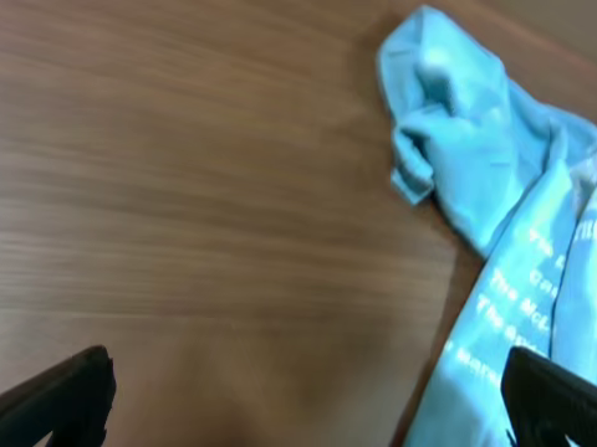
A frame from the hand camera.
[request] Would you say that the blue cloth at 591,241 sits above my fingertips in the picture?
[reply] yes
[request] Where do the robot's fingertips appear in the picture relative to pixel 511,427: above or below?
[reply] above
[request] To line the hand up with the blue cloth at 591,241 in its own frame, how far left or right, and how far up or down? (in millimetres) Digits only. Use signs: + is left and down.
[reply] (-176, 48)
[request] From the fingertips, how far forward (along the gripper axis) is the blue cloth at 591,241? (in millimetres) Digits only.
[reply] 150
